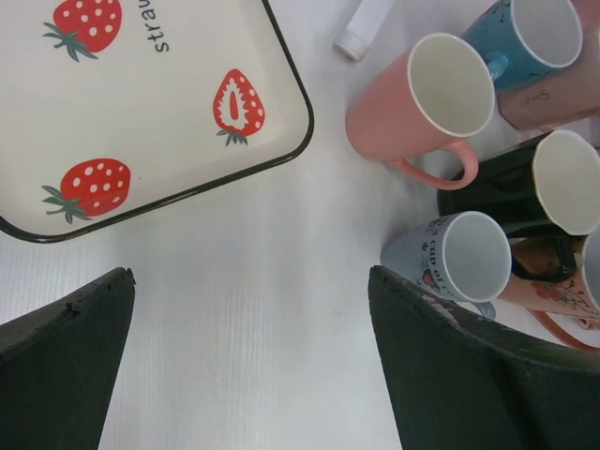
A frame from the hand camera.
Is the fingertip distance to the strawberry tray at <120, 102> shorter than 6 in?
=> No.
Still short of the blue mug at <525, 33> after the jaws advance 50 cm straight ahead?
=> No.
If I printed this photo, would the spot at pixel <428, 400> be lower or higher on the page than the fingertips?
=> Lower.
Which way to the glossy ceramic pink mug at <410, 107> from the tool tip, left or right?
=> Right.
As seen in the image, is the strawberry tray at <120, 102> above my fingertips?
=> Yes.
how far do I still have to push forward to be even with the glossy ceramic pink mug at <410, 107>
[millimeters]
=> ~168 mm.
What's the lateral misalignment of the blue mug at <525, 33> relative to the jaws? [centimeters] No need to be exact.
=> Right: 24 cm.
